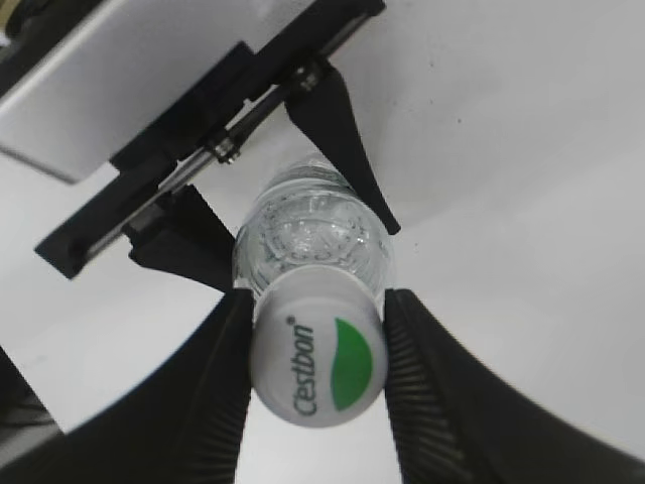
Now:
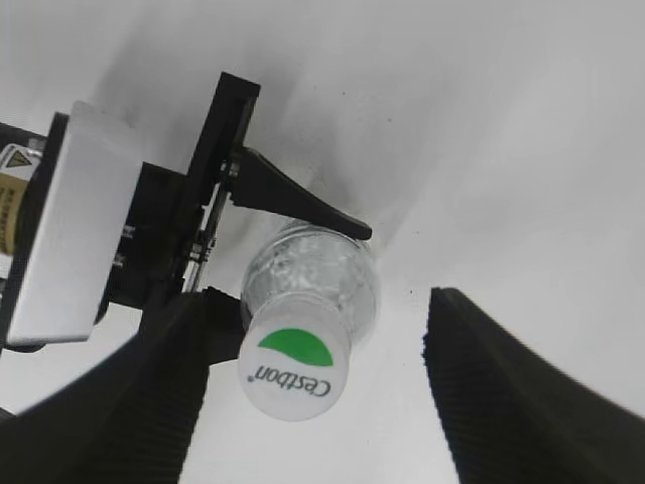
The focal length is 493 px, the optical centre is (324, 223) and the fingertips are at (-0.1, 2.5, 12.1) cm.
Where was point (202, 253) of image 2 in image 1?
[229, 153]
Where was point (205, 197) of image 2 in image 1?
[257, 92]
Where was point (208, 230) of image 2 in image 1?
[240, 128]
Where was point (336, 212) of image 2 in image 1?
[376, 189]
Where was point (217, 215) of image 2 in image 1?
[258, 117]
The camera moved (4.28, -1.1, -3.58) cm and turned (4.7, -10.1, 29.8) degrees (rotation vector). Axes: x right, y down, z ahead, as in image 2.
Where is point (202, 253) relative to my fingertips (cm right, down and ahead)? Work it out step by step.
Same point in image 1: (229, 153)
Lens distortion: small
Corrected for the turn = (229, 153) rotated by (-4.7, 10.1, -29.8) degrees = (302, 226)
Disparity in x = 302 - 202 = 100 px
Pixels from centre = 302 - 324 = -22 px
Depth = (focal length · move right - pixels from centre · move ahead) / disparity = (493 · 4.28 - (-22) · (-3.58)) / 100 = (2110.04 - 78.76) / 100 = 2031.28 / 100 = 20.3 cm
Right of the camera = (x - centre x) · depth / focal length = (202 - 324) · 20.3 / 493 = -5.0 cm
Down from the camera = (y - centre y) · depth / focal length = (253 - 223) · 20.3 / 493 = 1.2 cm
Offset = (right, down, depth) - fingertips = (-5.0, 1.2, 20.3) - (-0.1, 2.5, 12.1) = (-4.9, -1.3, 8.2) cm
Would the fingertips close on that exact spot? no
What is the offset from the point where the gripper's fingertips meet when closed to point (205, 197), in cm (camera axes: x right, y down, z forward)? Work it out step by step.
Same point in image 1: (257, 92)
Lens distortion: small
Corrected for the turn = (257, 92) rotated by (-4.7, 10.1, -29.8) degrees = (297, 162)
Disparity in x = 297 - 205 = 92 px
Pixels from centre = 297 - 324 = -27 px
Depth = (focal length · move right - pixels from centre · move ahead) / disparity = (493 · 4.28 - (-27) · (-3.58)) / 92 = (2110.04 - 96.66) / 92 = 2013.38 / 92 = 21.9 cm
Right of the camera = (x - centre x) · depth / focal length = (205 - 324) · 21.9 / 493 = -5.3 cm
Down from the camera = (y - centre y) · depth / focal length = (197 - 223) · 21.9 / 493 = -1.2 cm
Offset = (right, down, depth) - fingertips = (-5.3, -1.2, 21.9) - (-0.1, 2.5, 12.1) = (-5.2, -3.7, 9.8) cm
Would the fingertips close on that exact spot? no
